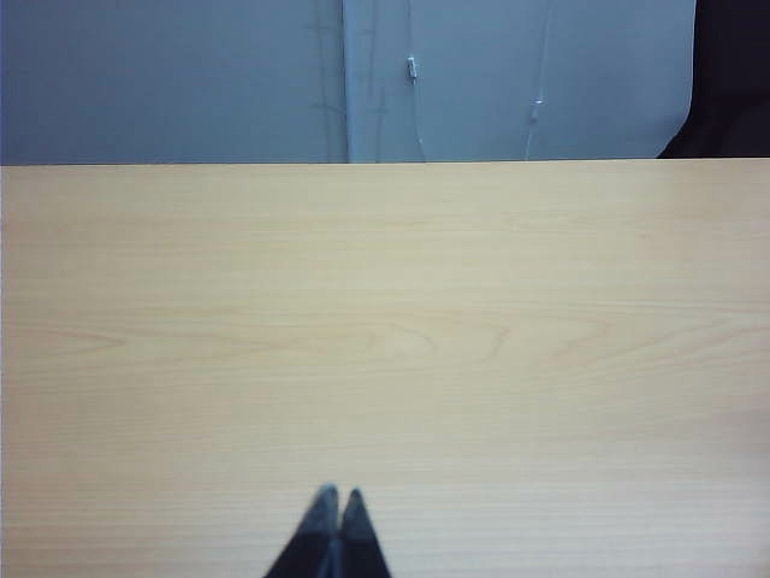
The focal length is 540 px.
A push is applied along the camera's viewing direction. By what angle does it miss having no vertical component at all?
About 31 deg.
